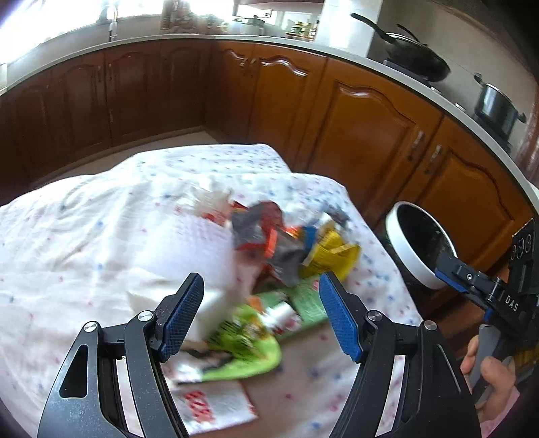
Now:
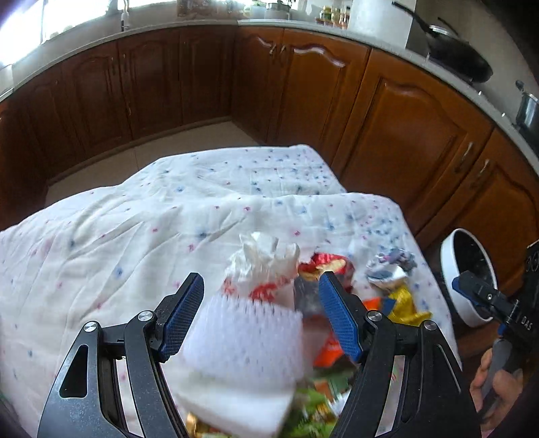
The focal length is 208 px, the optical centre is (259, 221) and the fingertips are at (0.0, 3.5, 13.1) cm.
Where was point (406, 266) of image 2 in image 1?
[338, 218]
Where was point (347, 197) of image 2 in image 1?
[289, 175]
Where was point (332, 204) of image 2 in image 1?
[275, 178]
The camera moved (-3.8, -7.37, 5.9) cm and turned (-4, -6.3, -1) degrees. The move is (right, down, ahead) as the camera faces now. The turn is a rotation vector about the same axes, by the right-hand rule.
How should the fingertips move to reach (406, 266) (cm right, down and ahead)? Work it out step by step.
Match in image 1: (338, 218)
Lens distortion: too large to triangulate
Depth by eye ≈ 18.9 cm
Right of the camera ≈ 16.7 cm
Down from the camera ≈ 5.1 cm
Offset = (right, down, depth) − fingertips = (16.7, 5.1, 18.9) − (0.0, 3.5, 13.1) = (16.7, 1.6, 5.8) cm
Is that point where the fingertips would close? no
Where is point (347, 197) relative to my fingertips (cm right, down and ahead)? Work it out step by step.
Match in image 1: (289, 175)
Lens distortion: small
Corrected for the turn = (289, 175) rotated by (4, 6.3, 1) degrees = (315, 159)
Disparity in y = 159 − 197 = -38 px
Pixels from centre = 159 − 221 = -62 px
Depth = (focal length × move down − pixels from centre × move ahead) ÷ disparity = (208 × (-7.37) − (-62) × 5.9) ÷ (-38) = (-1532.96 − (-365.8)) ÷ (-38) = -1167.16 ÷ (-38) = 30.7 cm
Right of the camera ≈ 14.0 cm
Down from the camera ≈ -3.7 cm
Offset = (right, down, depth) − fingertips = (14.0, -3.7, 30.7) − (0.0, 3.5, 13.1) = (14.0, -7.2, 17.6) cm
Is that point where the fingertips would close? no
